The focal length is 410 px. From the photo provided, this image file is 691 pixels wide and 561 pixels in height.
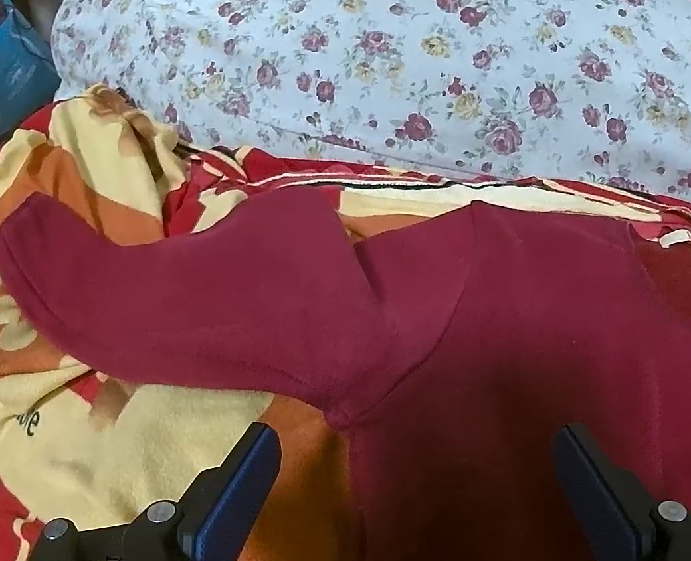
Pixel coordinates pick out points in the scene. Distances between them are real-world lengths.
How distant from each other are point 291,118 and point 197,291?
0.807 feet

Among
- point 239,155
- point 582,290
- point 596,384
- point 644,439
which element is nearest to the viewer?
point 644,439

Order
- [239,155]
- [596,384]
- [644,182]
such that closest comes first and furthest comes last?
[596,384]
[644,182]
[239,155]

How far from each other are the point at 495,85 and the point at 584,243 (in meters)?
0.169

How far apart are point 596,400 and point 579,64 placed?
0.958ft

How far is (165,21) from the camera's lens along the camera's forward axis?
0.408 metres

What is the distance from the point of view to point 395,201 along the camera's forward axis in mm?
322

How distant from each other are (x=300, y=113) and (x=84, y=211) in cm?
22.7

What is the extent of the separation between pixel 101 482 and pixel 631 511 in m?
0.197

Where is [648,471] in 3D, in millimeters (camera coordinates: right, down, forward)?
(115, 73, 113)

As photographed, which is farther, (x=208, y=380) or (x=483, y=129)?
(x=483, y=129)

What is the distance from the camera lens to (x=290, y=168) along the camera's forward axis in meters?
0.393

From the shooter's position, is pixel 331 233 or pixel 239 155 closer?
pixel 331 233

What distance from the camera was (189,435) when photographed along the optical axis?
0.168 meters

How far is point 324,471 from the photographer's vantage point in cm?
14.7

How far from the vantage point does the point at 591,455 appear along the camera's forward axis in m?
0.080

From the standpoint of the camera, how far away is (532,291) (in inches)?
7.79

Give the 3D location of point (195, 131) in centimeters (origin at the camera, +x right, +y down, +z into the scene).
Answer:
(-17.3, -16.8, 41.7)

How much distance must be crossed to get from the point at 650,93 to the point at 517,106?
0.407 feet

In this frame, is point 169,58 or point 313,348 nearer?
point 313,348

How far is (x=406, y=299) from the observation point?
7.97 inches

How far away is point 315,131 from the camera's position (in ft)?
1.228

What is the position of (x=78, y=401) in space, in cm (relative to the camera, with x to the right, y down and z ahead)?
(-17.2, 6.9, 21.0)
